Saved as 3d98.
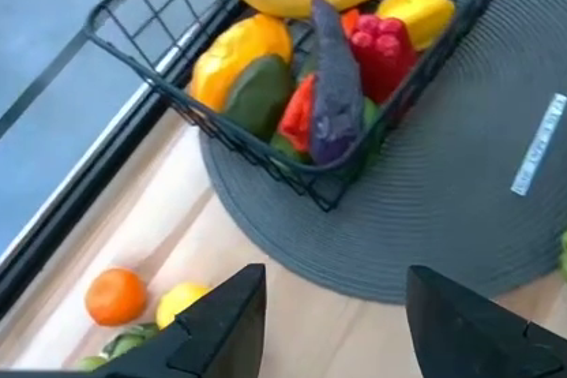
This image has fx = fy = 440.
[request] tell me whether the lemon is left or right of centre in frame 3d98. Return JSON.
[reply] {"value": "left"}
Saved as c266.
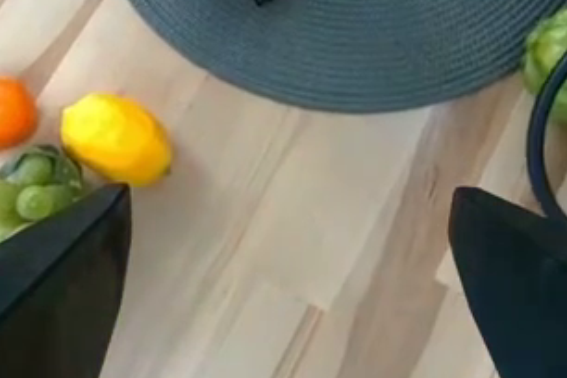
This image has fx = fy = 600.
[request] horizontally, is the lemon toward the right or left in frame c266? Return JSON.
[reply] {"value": "left"}
